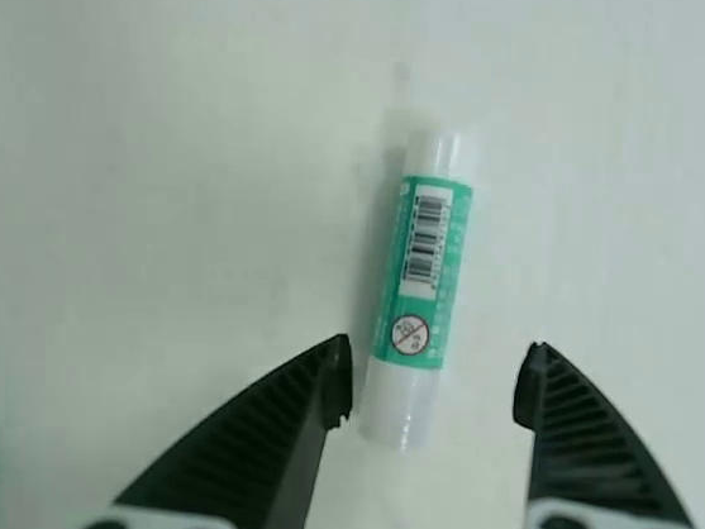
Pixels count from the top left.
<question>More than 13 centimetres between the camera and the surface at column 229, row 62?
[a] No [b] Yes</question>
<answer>[b] Yes</answer>
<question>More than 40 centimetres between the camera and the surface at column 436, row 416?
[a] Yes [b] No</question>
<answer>[b] No</answer>
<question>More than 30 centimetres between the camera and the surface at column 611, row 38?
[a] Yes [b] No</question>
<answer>[b] No</answer>
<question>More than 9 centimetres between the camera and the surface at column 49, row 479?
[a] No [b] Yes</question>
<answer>[b] Yes</answer>
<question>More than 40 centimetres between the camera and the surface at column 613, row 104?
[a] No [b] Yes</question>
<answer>[a] No</answer>
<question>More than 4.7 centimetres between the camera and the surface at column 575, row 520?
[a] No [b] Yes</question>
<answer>[b] Yes</answer>
